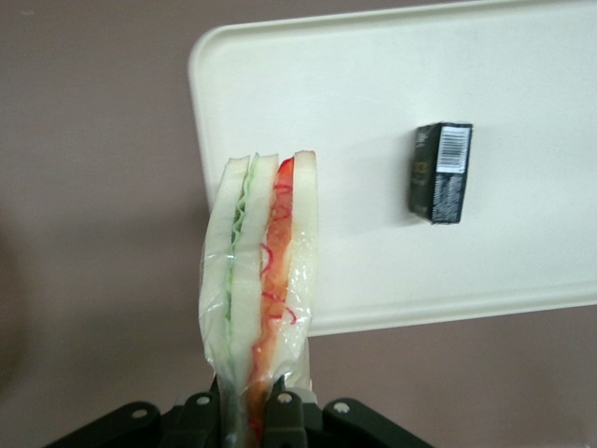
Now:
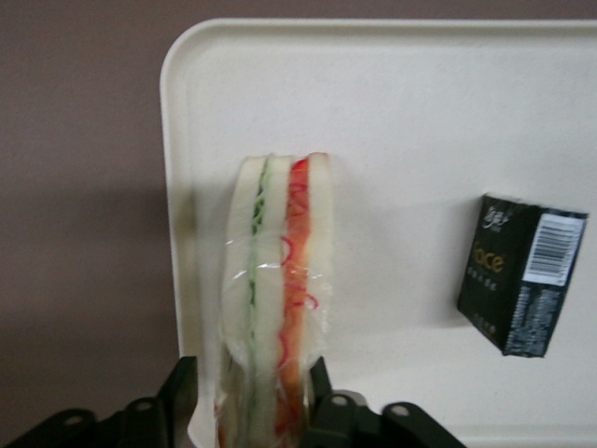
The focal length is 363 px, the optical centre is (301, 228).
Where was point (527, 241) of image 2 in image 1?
[436, 146]
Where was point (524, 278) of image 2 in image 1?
[437, 170]
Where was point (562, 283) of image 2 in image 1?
[462, 171]
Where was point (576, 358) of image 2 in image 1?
[498, 239]
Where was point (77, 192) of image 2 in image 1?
[139, 155]
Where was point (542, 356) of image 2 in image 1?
[457, 221]
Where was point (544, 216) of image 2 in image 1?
[444, 128]
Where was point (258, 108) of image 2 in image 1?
[257, 83]
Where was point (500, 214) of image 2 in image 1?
[424, 135]
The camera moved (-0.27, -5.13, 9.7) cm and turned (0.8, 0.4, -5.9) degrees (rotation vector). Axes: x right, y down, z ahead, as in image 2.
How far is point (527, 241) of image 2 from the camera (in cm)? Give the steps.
Match in image 1: (436, 146)
Lens distortion: small
Corrected for the turn = (436, 146) rotated by (-0.8, -0.4, 5.9) degrees = (440, 166)
Shift in x = 440 − 527 = -87 px
Pixels from centre = 440 − 301 = 139 px
Depth = (focal length × move right − pixels from centre × move ahead) / shift = (363 × (-0.27) − 139 × 9.7) / (-87) = (-98.01 − 1348.3) / (-87) = -1446.31 / (-87) = 16.6 cm
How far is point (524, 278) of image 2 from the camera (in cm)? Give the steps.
Match in image 1: (437, 170)
Lens distortion: small
Corrected for the turn = (437, 170) rotated by (-0.8, -0.4, 5.9) degrees = (439, 189)
Shift in y = 189 − 278 = -89 px
Pixels from centre = 189 − 228 = -39 px
Depth = (focal length × move down − pixels from centre × move ahead) / shift = (363 × (-5.13) − (-39) × 9.7) / (-89) = (-1862.19 − (-378.3)) / (-89) = -1483.89 / (-89) = 16.7 cm
